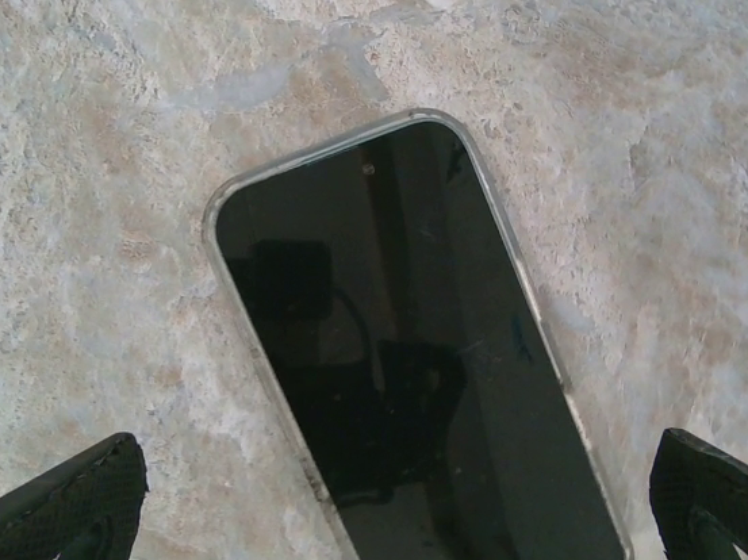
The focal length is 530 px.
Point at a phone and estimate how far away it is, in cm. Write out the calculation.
Position in the image: (369, 252)
Endpoints: (302, 435), (544, 341)
Apparent size = sqrt((544 - 302)**2 + (435 - 341)**2) = 260 px
Actual size ~ 7.1 cm
Distance = focal length * actual size / apparent size = 530 * 7.1 / 260 = 14.5 cm
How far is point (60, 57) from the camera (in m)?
0.133
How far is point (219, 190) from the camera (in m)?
0.131
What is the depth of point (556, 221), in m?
0.163
